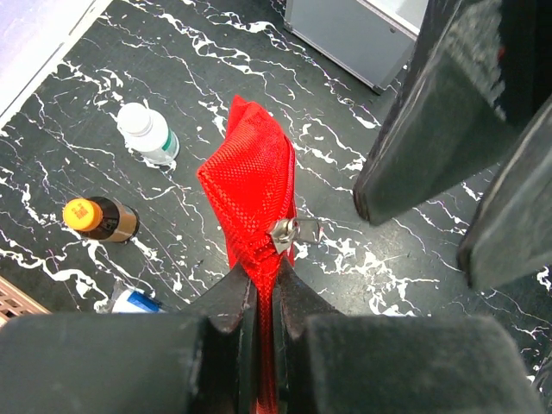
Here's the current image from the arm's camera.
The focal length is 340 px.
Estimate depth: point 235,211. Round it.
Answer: Somewhere near 9 centimeters.
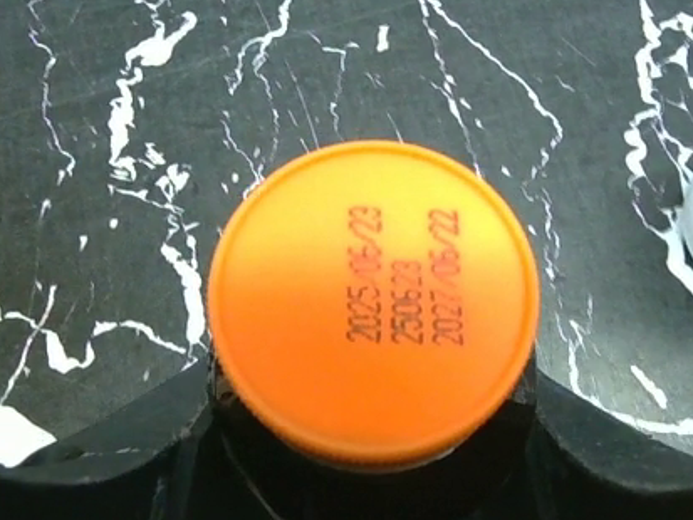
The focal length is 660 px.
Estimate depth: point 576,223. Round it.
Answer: Somewhere near 16 centimeters.
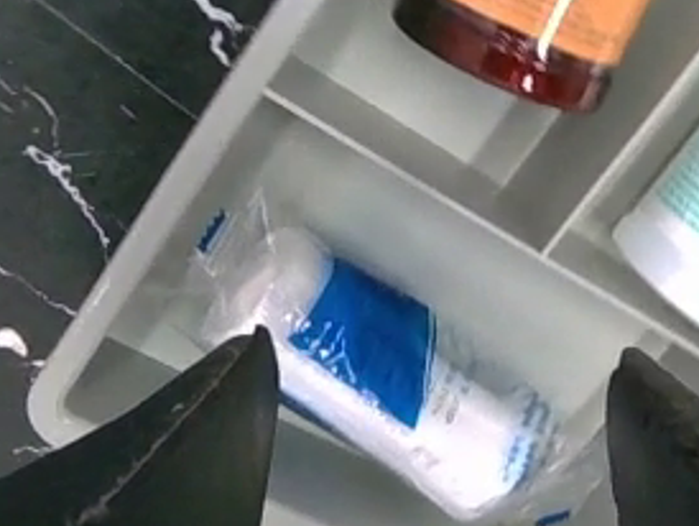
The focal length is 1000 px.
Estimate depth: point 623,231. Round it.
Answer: Somewhere near 22 centimeters.
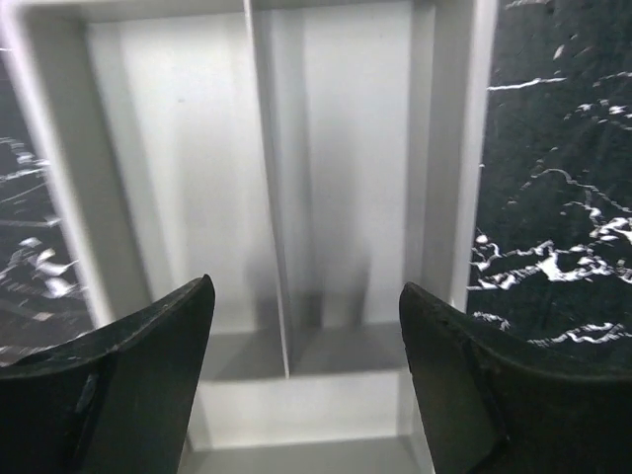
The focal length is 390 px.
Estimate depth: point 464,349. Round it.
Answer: Somewhere near 9 centimeters.
